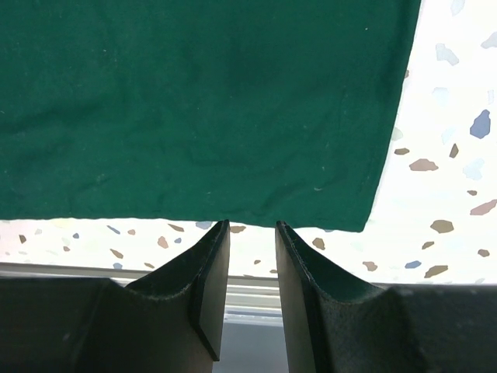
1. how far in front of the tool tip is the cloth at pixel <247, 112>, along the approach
0.097 meters.
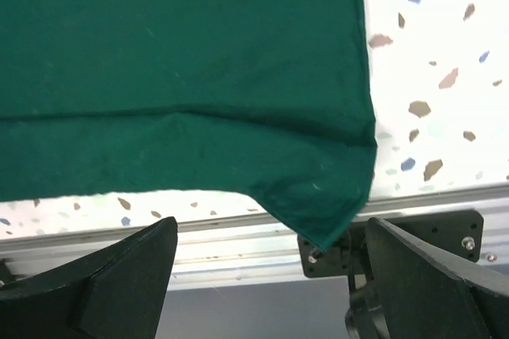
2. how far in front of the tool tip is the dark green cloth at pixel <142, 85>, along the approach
0.193 meters.
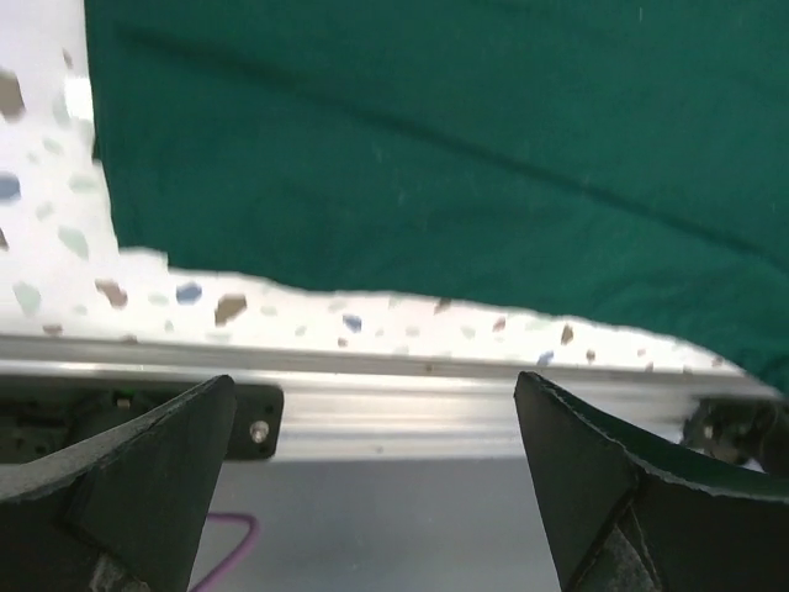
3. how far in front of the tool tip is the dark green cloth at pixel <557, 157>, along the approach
0.177 meters.
